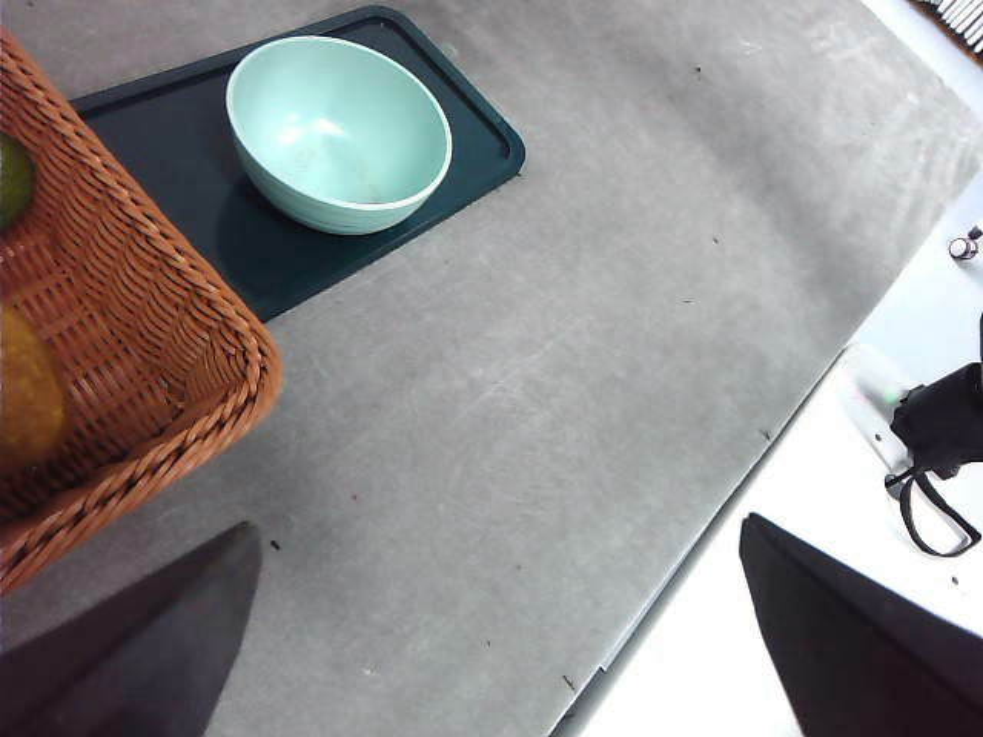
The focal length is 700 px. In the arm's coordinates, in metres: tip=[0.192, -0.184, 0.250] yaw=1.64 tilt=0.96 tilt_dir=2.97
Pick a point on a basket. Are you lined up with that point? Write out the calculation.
Basket: at (125, 353)
Where the gripper would land if it went straight down: (344, 701)
Error right in the image ≈ -0.122 m
Error up in the image ≈ 0.146 m
Image right, in the arm's axes = (cos(yaw), sin(yaw)) = (cos(1.64), sin(1.64)) = (-0.069, 0.998)
Image up, in the arm's axes = (-sin(yaw), cos(yaw)) = (-0.998, -0.069)
Move = error right · image right + error up · image up = -0.122 · (-0.069, 0.998) + 0.146 · (-0.998, -0.069) = (-0.137, -0.132) m
Goal = tip + move = (0.192, -0.184) + (-0.137, -0.132) = (0.055, -0.316) m
Length of the move = √((-0.137)² + (-0.132)²) = 0.190 m
Lined up (within 0.02 m)? 0.190 ≥ 0.02, so no
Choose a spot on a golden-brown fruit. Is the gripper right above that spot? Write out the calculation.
Golden-brown fruit: at (23, 406)
Where the gripper would land if it went straight down: (344, 701)
Error right in the image ≈ -0.139 m
Error up in the image ≈ 0.092 m
Image right, in the arm's axes = (cos(yaw), sin(yaw)) = (cos(1.64), sin(1.64)) = (-0.069, 0.998)
Image up, in the arm's axes = (-sin(yaw), cos(yaw)) = (-0.998, -0.069)
Move = error right · image right + error up · image up = -0.139 · (-0.069, 0.998) + 0.092 · (-0.998, -0.069) = (-0.082, -0.145) m
Goal = tip + move = (0.192, -0.184) + (-0.082, -0.145) = (0.110, -0.329) m
Length of the move = √((-0.082)² + (-0.145)²) = 0.167 m
Lined up (within 0.02 m)? 0.167 ≥ 0.02, so no
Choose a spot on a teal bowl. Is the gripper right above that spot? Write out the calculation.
Teal bowl: at (340, 129)
Where the gripper would land if it went straight down: (344, 701)
Error right in the image ≈ -0.042 m
Error up in the image ≈ 0.318 m
Image right, in the arm's axes = (cos(yaw), sin(yaw)) = (cos(1.64), sin(1.64)) = (-0.069, 0.998)
Image up, in the arm's axes = (-sin(yaw), cos(yaw)) = (-0.998, -0.069)
Move = error right · image right + error up · image up = -0.042 · (-0.069, 0.998) + 0.318 · (-0.998, -0.069) = (-0.314, -0.064) m
Goal = tip + move = (0.192, -0.184) + (-0.314, -0.064) = (-0.122, -0.248) m
Length of the move = √((-0.314)² + (-0.064)²) = 0.320 m
Lined up (within 0.02 m)? 0.320 ≥ 0.02, so no
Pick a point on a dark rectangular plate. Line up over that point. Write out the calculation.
Dark rectangular plate: at (463, 154)
Where the gripper would land if it went straight down: (344, 701)
Error right in the image ≈ 0.041 m
Error up in the image ≈ 0.342 m
Image right, in the arm's axes = (cos(yaw), sin(yaw)) = (cos(1.64), sin(1.64)) = (-0.069, 0.998)
Image up, in the arm's axes = (-sin(yaw), cos(yaw)) = (-0.998, -0.069)
Move = error right · image right + error up · image up = 0.041 · (-0.069, 0.998) + 0.342 · (-0.998, -0.069) = (-0.344, 0.017) m
Goal = tip + move = (0.192, -0.184) + (-0.344, 0.017) = (-0.152, -0.167) m
Length of the move = √((-0.344)² + 0.017²) = 0.344 m
Lined up before the move (within 0.02 m)? 0.344 ≥ 0.02, so no
